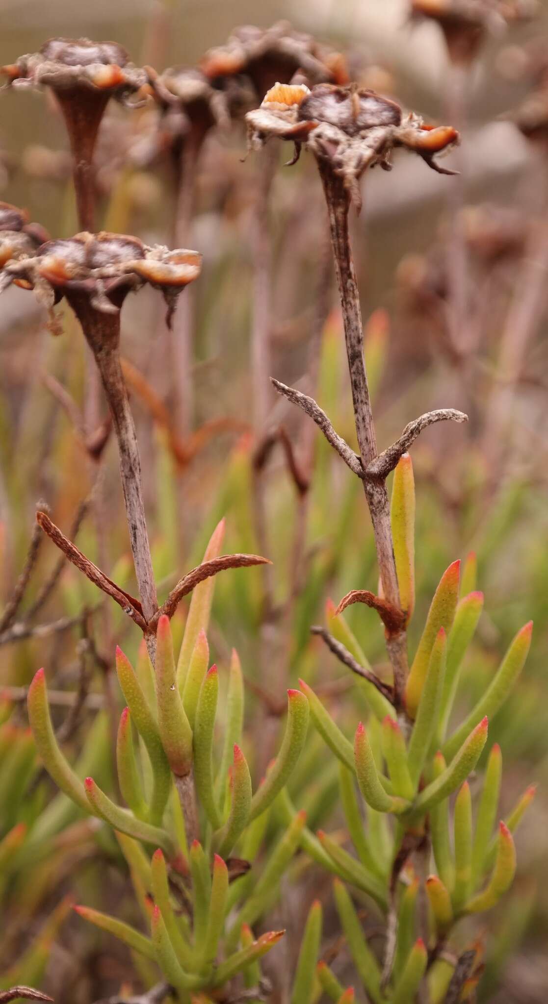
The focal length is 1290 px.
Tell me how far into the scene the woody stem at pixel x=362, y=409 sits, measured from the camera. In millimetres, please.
approx. 93 mm
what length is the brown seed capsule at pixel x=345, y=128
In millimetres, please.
approx. 15 mm
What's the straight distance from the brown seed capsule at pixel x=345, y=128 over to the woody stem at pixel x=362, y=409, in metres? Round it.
approx. 0.02 m
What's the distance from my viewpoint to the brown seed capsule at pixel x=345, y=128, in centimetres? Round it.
approx. 9 cm
